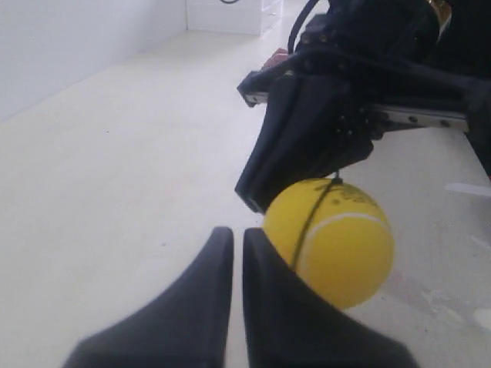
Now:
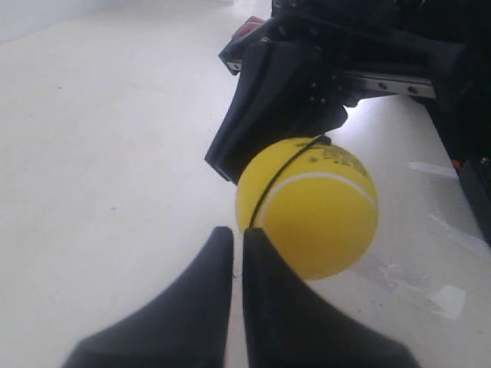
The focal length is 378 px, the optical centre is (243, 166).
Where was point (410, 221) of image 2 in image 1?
[451, 245]
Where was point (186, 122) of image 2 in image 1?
[225, 157]
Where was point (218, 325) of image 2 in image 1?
on the gripper
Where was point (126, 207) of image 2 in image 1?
[175, 242]
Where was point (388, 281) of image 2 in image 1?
[432, 307]
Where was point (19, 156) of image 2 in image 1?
[79, 199]
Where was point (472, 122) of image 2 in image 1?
out of view
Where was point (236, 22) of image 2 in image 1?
[265, 54]
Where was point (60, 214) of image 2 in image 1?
[118, 251]
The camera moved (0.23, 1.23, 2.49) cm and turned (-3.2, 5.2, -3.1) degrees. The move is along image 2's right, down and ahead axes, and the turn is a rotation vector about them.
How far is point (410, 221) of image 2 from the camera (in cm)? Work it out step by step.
In image 1: (451, 245)
Lens distortion: small
With the camera's turn undone = (451, 245) rotated by (3.2, -5.2, 3.1) degrees = (403, 230)
Shift in y = 230 − 221 = 9 px, too small to triangulate
Estimated depth ≈ 37.5 cm
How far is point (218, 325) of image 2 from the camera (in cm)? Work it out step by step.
In image 1: it moves with the camera, so can't triangulate
Estimated depth ≈ 6.6 cm
